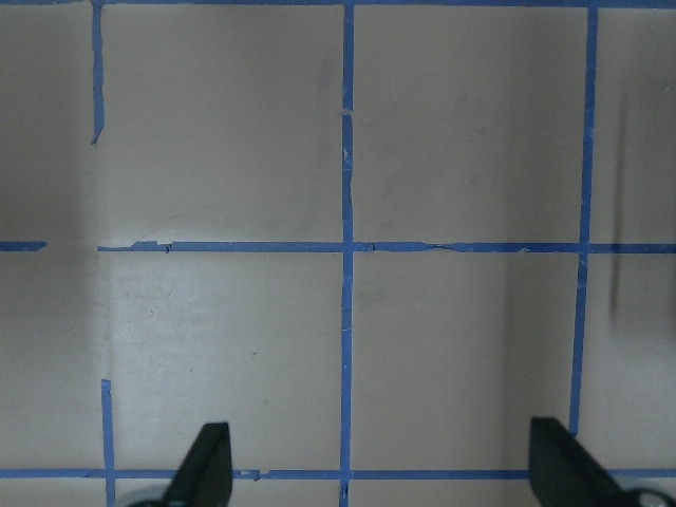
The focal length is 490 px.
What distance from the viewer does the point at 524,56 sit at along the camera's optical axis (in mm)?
477

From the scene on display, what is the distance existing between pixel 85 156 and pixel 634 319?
57.5 centimetres

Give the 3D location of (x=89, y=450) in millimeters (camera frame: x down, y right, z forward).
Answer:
(205, -261, 509)

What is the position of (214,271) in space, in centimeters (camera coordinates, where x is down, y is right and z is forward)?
(1.8, -12.6, 49.4)

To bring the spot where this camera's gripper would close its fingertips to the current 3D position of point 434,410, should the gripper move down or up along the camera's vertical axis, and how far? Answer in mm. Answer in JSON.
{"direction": "down", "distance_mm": 104}

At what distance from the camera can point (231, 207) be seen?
48.8 centimetres

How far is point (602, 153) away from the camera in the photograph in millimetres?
485

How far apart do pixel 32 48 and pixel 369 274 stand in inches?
15.58

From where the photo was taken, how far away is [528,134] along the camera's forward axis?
0.483 meters

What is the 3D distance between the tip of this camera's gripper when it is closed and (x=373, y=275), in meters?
0.337

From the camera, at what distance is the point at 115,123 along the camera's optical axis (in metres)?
0.480

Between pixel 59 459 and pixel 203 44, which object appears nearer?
pixel 203 44

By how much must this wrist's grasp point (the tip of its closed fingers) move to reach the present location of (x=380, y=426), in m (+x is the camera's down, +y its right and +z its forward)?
(0.121, 0.030, 0.348)

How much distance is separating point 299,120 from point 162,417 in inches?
13.11

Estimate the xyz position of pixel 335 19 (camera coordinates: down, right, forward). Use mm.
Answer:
(-225, -5, 473)

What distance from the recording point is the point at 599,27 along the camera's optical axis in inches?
18.68

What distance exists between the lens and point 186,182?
19.13 inches

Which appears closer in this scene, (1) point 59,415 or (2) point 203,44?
(2) point 203,44

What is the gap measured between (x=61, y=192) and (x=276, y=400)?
29.9cm

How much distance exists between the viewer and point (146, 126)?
48.1 cm

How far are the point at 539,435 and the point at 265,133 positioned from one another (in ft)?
1.327

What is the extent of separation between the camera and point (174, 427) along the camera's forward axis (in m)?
0.507

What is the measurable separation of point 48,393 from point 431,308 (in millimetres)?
403

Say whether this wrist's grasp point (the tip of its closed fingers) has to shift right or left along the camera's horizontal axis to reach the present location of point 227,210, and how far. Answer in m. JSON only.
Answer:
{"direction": "left", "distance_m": 0.124}

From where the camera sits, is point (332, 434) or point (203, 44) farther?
point (332, 434)
